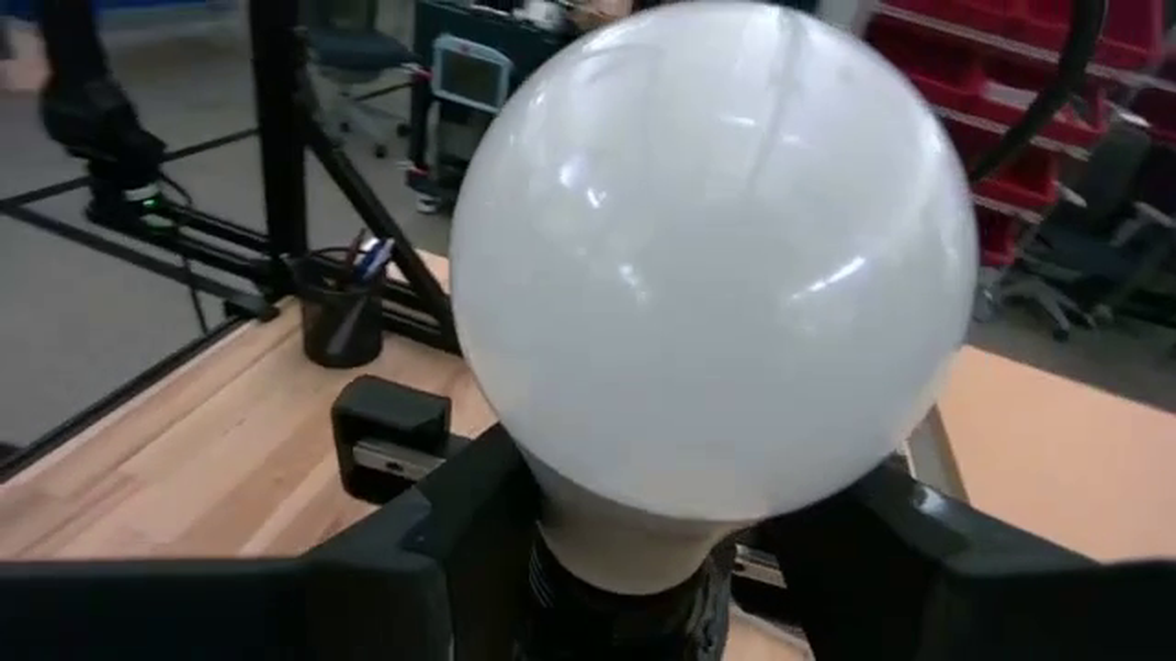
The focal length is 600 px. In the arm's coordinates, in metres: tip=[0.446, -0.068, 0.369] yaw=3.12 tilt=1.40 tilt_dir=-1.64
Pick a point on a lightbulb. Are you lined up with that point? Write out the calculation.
Lightbulb: pixel (717, 226)
Where the gripper would land if lowered straight down: below the image
Gap right in the image ≈ -0.009 m
Gap up in the image ≈ -0.027 m (measured in the arm's xy plane; from this camera angle, the point appears above the landing spot)
Image right, in the arm's axes = (cos(yaw), sin(yaw)) = (cos(3.12), sin(3.12)) = (-1.000, 0.022)
Image up, in the arm's axes = (-sin(yaw), cos(yaw)) = (-0.022, -1.000)
Move = gap right × image right + gap up × image up = -0.009 × (-1.000, 0.022) + (-0.027) × (-0.022, -1.000) = (0.010, 0.027) m
Goal = tip + move = (0.446, -0.068) + (0.010, 0.027) = (0.456, -0.041) m
Length of the move = √(0.010² + 0.027²) = 0.029 m
Lined up (within 0.02 m)? 0.029 ≥ 0.02, so no
